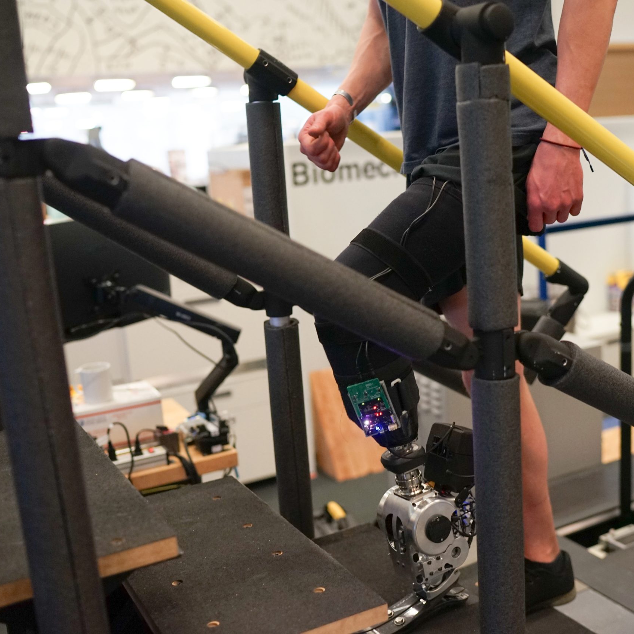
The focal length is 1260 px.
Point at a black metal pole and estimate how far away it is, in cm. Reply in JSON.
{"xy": [280, 314], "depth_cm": 319.8}
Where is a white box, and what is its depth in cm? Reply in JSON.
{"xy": [121, 410], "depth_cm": 408.5}
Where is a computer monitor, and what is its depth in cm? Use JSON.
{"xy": [90, 270], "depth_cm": 408.4}
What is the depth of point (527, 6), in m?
3.142
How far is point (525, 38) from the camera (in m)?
3.142
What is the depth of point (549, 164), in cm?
299.5
